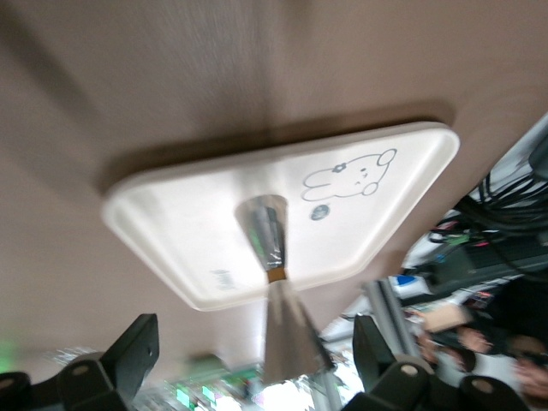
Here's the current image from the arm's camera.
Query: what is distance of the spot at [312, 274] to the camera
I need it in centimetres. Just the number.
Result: 44.7
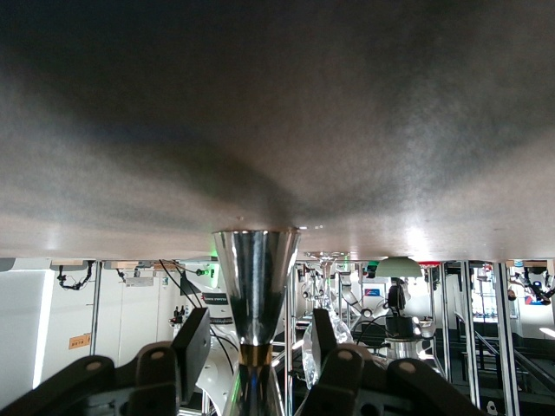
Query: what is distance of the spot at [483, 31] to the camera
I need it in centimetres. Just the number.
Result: 2.0
